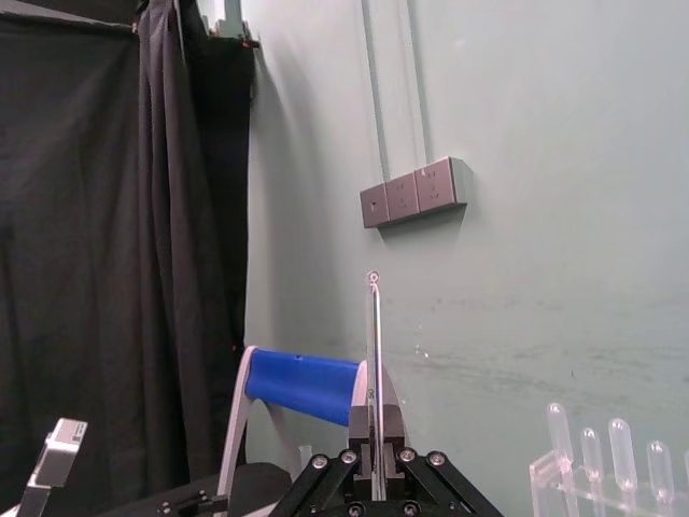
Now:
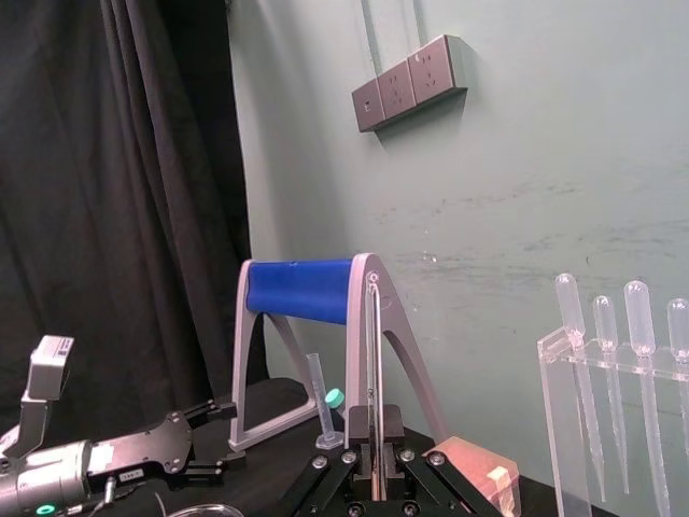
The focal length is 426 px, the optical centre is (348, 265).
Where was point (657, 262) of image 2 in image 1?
[637, 384]
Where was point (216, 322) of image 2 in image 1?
[205, 397]
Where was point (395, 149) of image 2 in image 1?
[396, 246]
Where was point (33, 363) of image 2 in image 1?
[49, 447]
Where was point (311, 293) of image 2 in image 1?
[314, 390]
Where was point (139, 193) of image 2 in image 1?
[146, 261]
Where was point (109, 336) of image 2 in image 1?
[89, 401]
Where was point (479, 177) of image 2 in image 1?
[474, 283]
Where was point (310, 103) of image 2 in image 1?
[319, 194]
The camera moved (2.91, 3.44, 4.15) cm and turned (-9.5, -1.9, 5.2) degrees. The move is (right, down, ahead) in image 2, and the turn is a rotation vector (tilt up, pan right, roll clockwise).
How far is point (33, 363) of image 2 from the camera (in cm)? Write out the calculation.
Match in image 1: (49, 447)
Lens distortion: small
With the camera's turn undone = (49, 447) rotated by (9.5, 1.9, -5.2) degrees = (99, 389)
Disparity in x = 99 − 33 = 66 px
Pixels from centre = 99 − 348 = -249 px
Depth = (focal length × move right − pixels from centre × move ahead) ÷ disparity = (426 × 2.91 − (-249) × 4.15) ÷ 66 = (1239.66 − (-1033.35)) ÷ 66 = 2273.01 ÷ 66 = 34.4 cm
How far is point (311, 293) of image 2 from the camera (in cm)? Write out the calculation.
Match in image 1: (314, 390)
Lens distortion: small
With the camera's turn undone = (314, 390) rotated by (9.5, 1.9, -5.2) degrees = (337, 318)
Disparity in x = 337 − 311 = 26 px
Pixels from centre = 337 − 348 = -11 px
Depth = (focal length × move right − pixels from centre × move ahead) ÷ disparity = (426 × 2.91 − (-11) × 4.15) ÷ 26 = (1239.66 − (-45.65)) ÷ 26 = 1285.31 ÷ 26 = 49.4 cm
